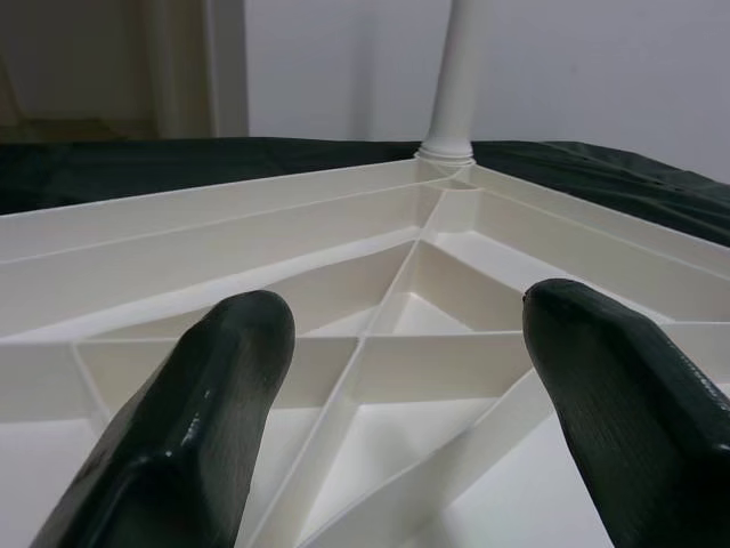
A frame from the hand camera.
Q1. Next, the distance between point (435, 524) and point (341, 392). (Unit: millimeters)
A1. Looks like 50 mm.

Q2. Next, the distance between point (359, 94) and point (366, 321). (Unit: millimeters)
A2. Looks like 456 mm.

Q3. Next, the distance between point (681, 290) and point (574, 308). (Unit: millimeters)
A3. Looks like 230 mm.

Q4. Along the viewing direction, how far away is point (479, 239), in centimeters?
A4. 34.2 cm.

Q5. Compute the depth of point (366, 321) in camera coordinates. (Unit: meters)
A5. It's about 0.226 m away.

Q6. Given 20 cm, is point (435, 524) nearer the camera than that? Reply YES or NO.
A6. YES.

